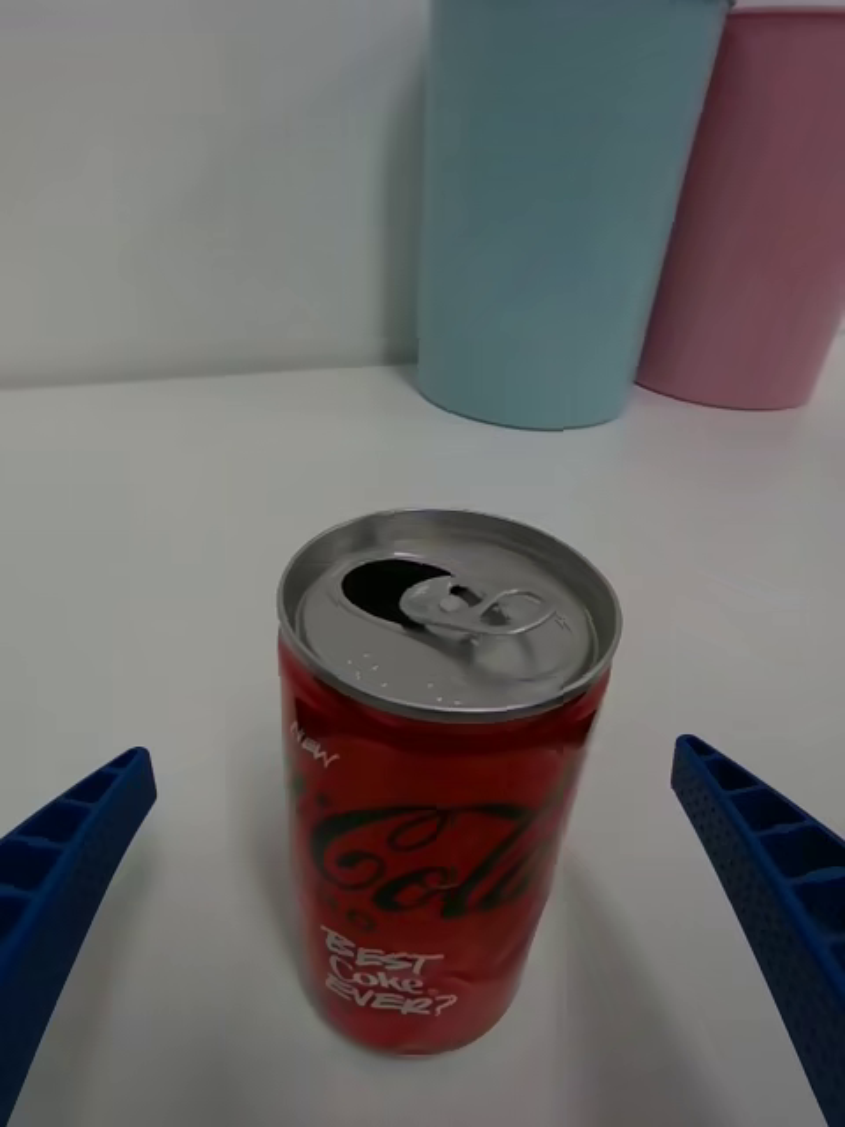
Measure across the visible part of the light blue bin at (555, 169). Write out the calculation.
Real size: about 14.5 cm
Edge pixels: (425, 206), (673, 216)
Size in the image = sqrt((673 - 425)^2 + (216 - 206)^2) = 248 px
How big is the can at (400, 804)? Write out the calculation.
Real size: about 10.6 cm
Edge pixels: (344, 1033), (473, 514)
Size in the image = sqrt((473 - 344)^2 + (1033 - 514)^2) = 535 px
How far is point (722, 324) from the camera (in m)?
0.471
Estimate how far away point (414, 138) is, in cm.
45.6
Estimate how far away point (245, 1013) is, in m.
0.142
